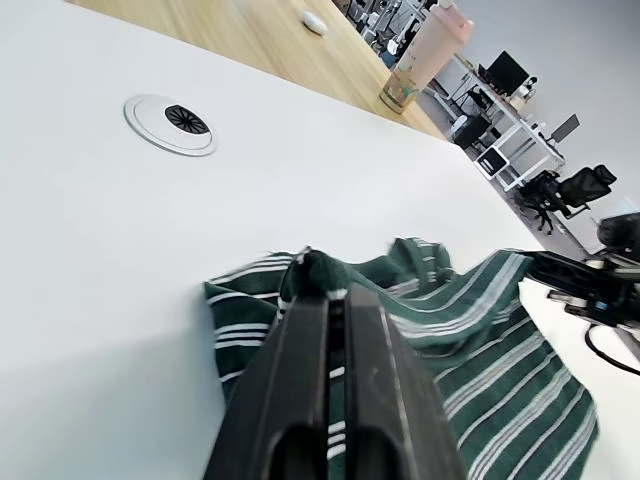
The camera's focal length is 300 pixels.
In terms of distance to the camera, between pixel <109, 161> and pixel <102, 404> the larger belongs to pixel <109, 161>.
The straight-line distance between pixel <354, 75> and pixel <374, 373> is 636mm.
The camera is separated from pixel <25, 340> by 112mm.
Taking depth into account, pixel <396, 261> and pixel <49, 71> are 270mm apart.
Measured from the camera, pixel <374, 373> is 60mm away.
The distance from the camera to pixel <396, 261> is 262mm.
